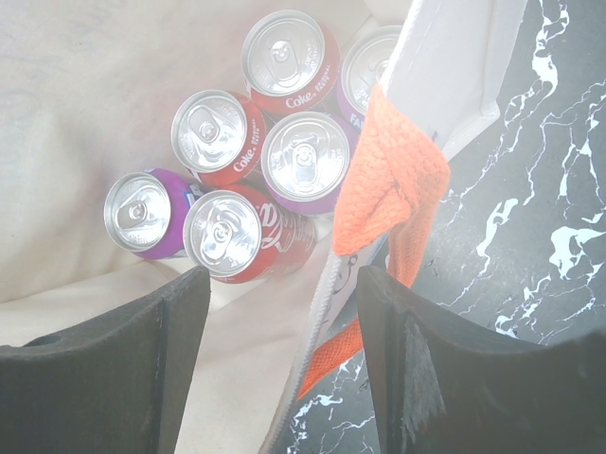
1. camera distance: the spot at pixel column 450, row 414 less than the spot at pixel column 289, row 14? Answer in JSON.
{"value": true}
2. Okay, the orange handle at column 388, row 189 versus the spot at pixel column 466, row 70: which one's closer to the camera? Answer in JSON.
{"value": "orange handle at column 388, row 189"}
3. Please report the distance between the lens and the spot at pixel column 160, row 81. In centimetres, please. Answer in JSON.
{"value_cm": 24.1}
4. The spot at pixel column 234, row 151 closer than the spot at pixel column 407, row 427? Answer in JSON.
{"value": false}
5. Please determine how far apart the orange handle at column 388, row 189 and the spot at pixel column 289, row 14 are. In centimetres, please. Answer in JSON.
{"value_cm": 19.3}
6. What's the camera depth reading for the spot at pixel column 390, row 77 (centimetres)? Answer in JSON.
{"value_cm": 7.5}
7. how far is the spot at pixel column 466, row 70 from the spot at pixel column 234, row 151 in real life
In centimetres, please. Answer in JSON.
{"value_cm": 13.6}
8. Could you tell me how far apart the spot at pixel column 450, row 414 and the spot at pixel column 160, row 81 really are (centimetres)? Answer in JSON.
{"value_cm": 24.9}
